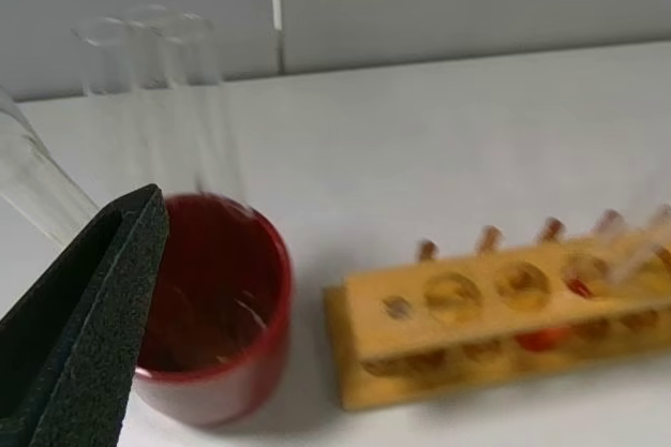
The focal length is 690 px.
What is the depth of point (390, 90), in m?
0.444
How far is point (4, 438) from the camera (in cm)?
7.1
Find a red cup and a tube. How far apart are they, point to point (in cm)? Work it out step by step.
Red cup: pixel (223, 380), depth ≈ 26.3 cm
Tube: pixel (18, 167), depth ≈ 19.4 cm
Offset across the image ≈ 8.6 cm
Depth offset = 26.3 - 19.4 = 6.9 cm
Distance = sqrt(offset across the image^2 + depth offset^2) = sqrt(8.6^2 + 6.9^2) = 11.0 cm
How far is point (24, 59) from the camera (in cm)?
39.2
